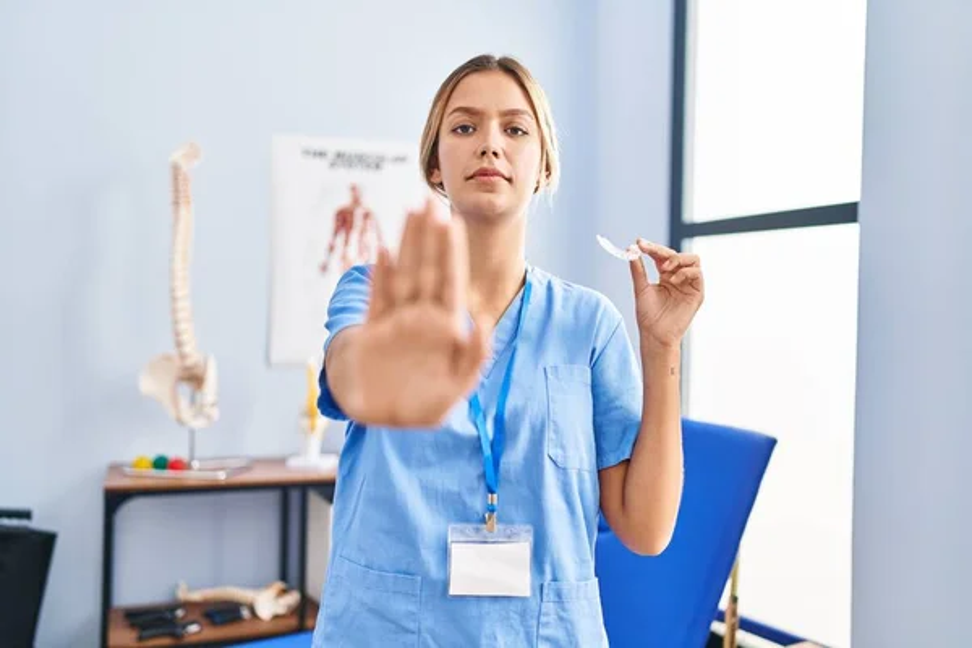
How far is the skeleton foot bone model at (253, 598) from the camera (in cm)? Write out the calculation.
Opposite edges: (175, 598), (301, 595)
Real size ≈ 36.3 cm
Apparent size = √((301 - 175)² + (598 - 595)²) = 126 px
Focal length ≈ 900 px
Distance from the camera = focal length · real size / apparent size = 900 · 36.3 / 126 = 259.3 cm
